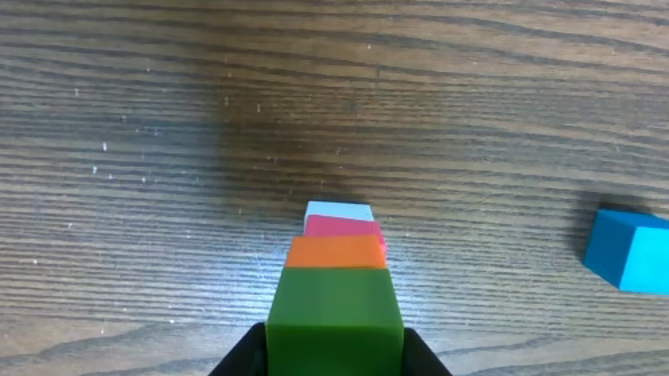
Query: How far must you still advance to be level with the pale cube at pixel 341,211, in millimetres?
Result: Approx. 75 mm
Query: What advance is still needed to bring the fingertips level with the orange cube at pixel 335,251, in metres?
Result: Approx. 0.029 m
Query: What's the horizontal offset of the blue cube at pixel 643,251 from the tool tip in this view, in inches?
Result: 4.4 in to the right
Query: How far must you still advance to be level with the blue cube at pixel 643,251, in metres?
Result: Approx. 0.068 m
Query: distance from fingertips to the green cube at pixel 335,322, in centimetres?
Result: Approx. 1.7 cm
